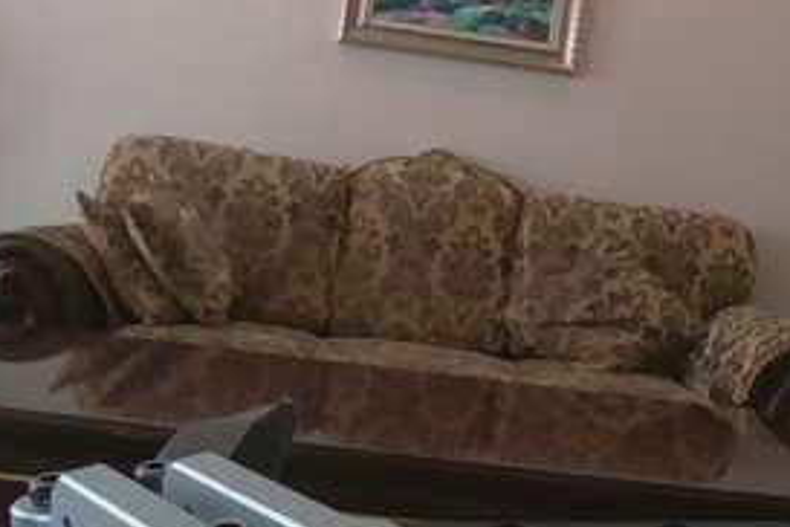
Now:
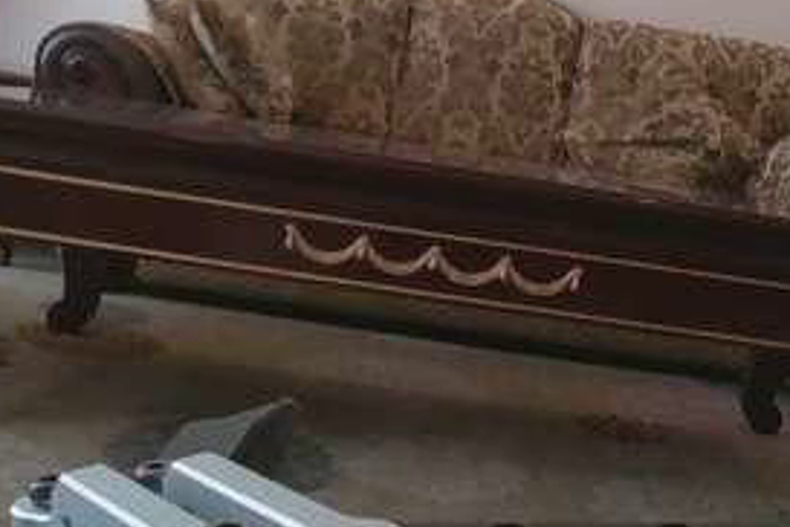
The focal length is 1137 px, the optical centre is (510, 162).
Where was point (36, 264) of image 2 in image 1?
out of view
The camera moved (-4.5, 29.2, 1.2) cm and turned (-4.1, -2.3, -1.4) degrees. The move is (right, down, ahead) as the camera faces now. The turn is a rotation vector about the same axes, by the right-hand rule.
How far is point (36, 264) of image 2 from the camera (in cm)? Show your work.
Same point in image 1: out of view, so can't triangulate
Depth ≈ 284.2 cm
